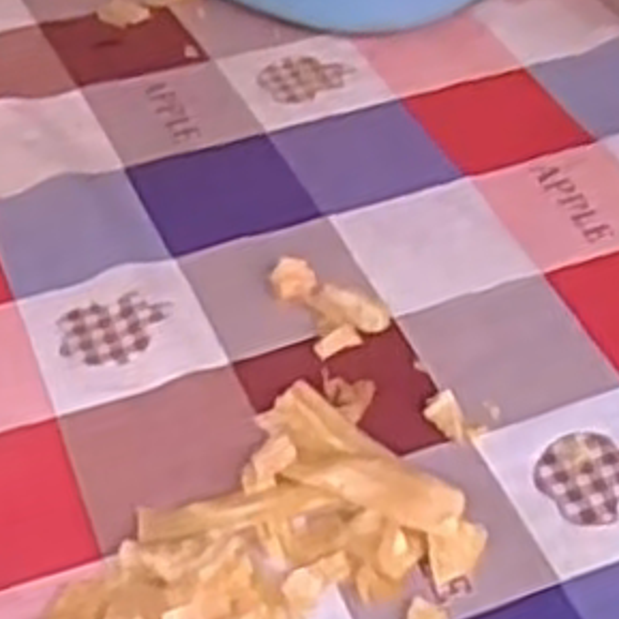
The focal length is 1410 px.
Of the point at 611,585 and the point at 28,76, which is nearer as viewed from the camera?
the point at 611,585

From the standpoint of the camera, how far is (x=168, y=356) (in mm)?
608

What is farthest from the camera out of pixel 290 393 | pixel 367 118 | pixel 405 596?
pixel 367 118

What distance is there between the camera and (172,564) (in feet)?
1.707

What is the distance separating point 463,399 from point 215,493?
0.114m

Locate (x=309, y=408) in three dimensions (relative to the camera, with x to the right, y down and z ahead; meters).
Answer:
(0.000, 0.040, 0.580)

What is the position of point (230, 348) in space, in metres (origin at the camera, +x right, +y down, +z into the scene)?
(-0.034, 0.016, 0.609)

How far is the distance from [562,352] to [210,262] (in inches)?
6.40

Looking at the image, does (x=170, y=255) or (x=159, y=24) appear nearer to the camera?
(x=170, y=255)

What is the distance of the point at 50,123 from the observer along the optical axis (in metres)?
0.730

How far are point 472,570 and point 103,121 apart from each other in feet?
1.063

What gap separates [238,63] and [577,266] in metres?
0.230

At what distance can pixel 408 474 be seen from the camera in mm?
545

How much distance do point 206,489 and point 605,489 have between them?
15.5 cm

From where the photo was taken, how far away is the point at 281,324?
617 mm

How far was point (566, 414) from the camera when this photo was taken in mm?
591

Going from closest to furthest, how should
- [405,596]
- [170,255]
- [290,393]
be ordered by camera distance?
[405,596], [290,393], [170,255]

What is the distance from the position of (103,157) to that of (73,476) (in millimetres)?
201

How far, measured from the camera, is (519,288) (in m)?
0.643

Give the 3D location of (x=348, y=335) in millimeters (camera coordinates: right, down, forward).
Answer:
(17, 11, 614)

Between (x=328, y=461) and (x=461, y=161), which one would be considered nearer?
(x=328, y=461)

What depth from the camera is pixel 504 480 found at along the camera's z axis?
56.3cm

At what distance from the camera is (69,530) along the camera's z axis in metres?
0.547
